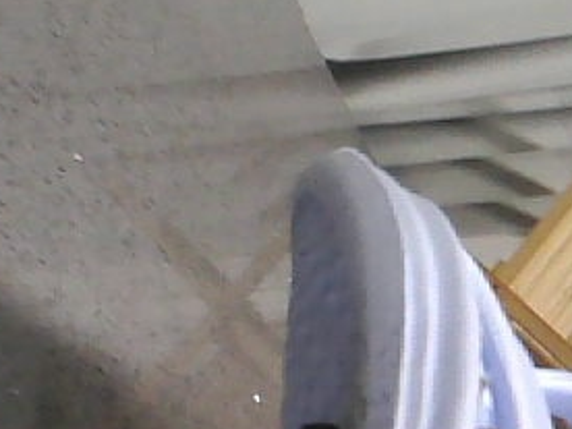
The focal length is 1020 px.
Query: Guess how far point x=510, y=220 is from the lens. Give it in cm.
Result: 125.0cm
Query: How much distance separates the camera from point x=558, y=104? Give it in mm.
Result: 1017mm
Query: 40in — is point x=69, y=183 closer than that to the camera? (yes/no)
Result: Yes
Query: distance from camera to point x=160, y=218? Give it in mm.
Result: 533mm
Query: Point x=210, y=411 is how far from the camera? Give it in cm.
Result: 57.3cm
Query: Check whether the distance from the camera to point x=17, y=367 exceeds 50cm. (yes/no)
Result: No
